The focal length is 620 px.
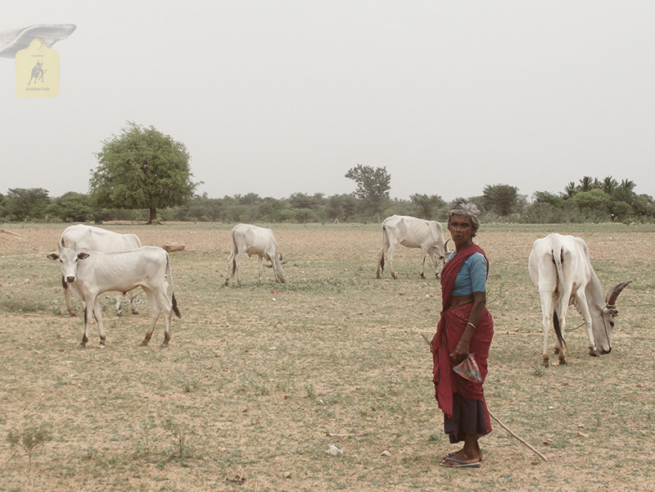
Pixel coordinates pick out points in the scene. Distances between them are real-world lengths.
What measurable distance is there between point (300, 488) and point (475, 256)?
2156mm

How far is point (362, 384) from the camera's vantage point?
6.95 m

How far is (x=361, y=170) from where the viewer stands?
3000 inches

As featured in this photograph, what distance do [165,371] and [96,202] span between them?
47464mm

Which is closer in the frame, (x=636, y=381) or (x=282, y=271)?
(x=636, y=381)

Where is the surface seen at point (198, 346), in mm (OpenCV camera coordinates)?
(-1822, 1417, 8711)

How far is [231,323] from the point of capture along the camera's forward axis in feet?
34.1

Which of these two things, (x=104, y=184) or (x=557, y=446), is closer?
(x=557, y=446)

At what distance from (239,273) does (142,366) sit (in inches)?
298

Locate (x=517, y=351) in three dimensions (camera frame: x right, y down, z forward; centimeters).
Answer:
(262, 145, 852)

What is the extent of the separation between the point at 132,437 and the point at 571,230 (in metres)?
34.4

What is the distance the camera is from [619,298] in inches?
508

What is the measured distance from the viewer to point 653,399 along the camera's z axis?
6391 millimetres

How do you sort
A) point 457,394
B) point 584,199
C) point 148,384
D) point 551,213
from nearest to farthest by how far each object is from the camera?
point 457,394 → point 148,384 → point 551,213 → point 584,199

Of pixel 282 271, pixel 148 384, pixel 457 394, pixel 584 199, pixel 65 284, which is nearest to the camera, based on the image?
pixel 457 394

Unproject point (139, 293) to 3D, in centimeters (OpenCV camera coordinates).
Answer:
(-423, 108, 1388)

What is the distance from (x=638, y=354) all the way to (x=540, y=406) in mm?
2822

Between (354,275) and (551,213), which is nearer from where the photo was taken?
(354,275)

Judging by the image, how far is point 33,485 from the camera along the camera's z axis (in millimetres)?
4387

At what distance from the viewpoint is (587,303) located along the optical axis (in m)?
8.32

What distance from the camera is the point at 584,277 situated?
8.17m

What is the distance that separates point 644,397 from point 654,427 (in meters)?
0.94

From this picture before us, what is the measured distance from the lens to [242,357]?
8.11 m
